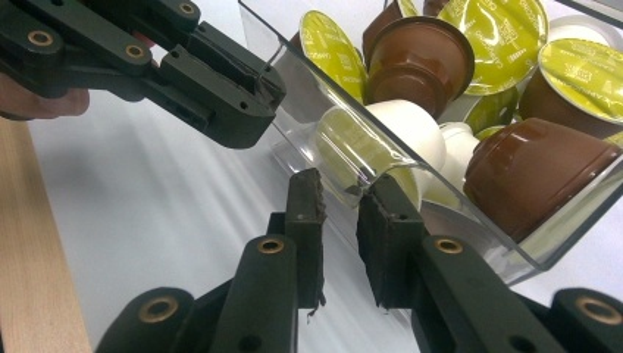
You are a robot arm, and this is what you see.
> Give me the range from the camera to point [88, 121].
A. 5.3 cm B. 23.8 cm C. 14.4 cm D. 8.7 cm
B
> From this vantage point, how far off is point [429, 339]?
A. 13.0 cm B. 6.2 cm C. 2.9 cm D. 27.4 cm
B
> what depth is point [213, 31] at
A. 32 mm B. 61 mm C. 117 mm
C
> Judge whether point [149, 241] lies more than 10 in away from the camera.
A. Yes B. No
B
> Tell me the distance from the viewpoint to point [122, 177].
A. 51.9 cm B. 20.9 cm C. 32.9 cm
B
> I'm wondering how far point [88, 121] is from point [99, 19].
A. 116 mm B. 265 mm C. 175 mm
C
